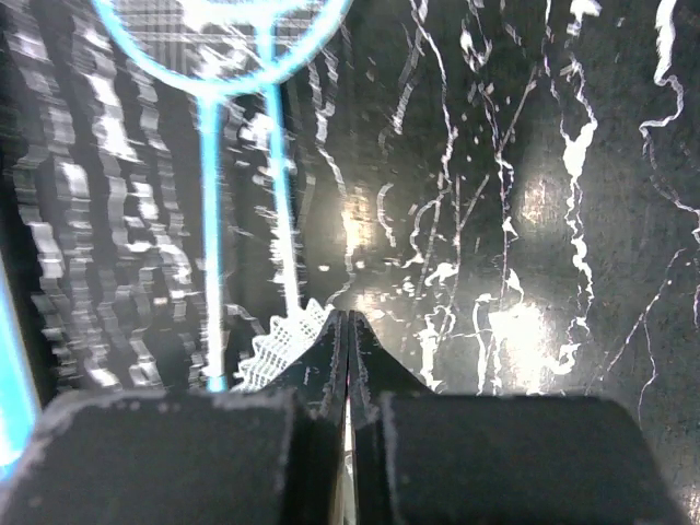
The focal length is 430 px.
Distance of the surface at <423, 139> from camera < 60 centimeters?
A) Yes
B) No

A

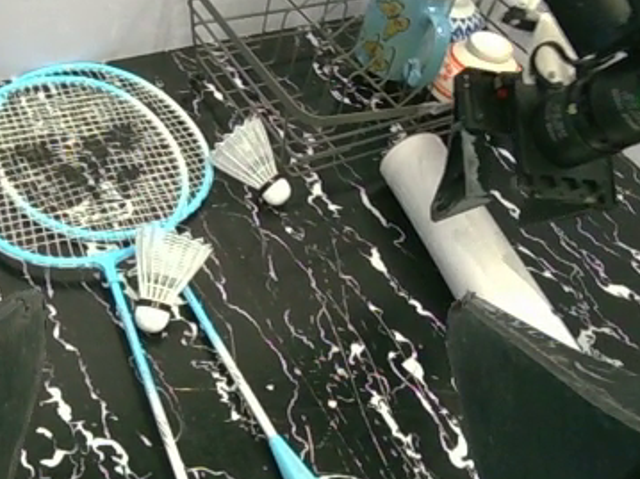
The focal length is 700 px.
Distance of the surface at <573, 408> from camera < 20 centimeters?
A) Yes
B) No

A

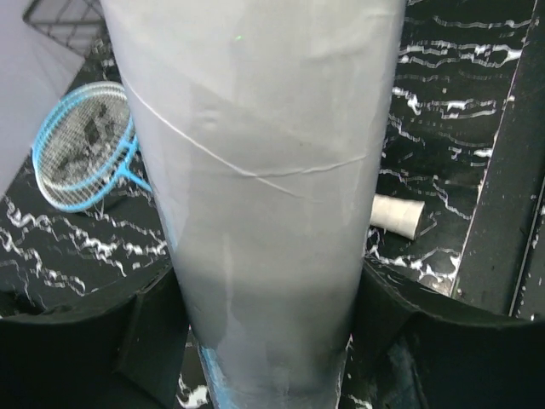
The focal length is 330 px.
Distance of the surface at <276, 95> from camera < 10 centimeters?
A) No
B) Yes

B

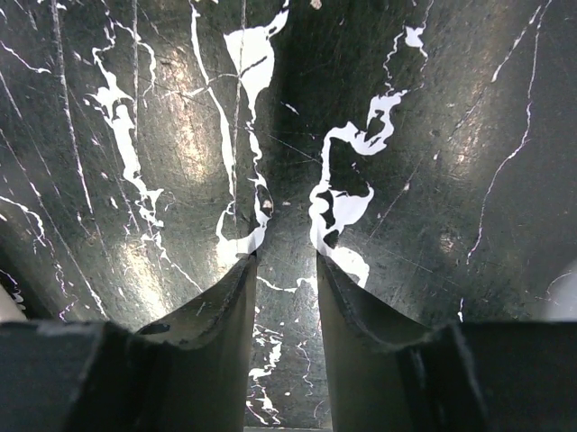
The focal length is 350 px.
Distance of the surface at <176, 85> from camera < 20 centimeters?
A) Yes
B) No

A

